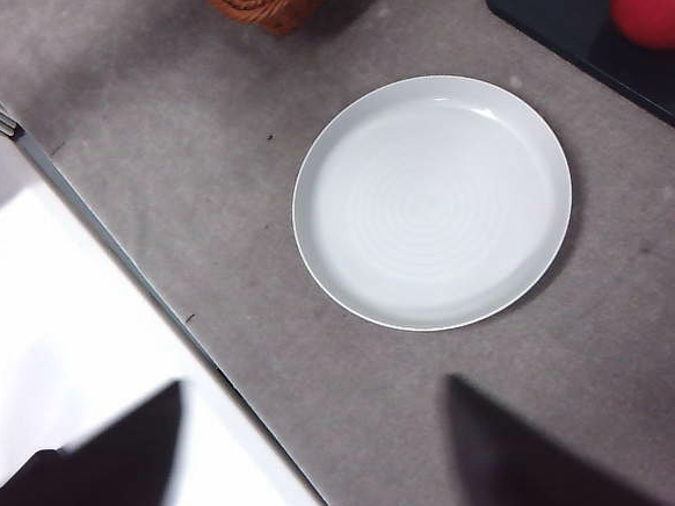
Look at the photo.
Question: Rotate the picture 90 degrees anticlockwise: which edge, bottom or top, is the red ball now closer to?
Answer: top

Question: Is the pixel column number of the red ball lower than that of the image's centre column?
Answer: no

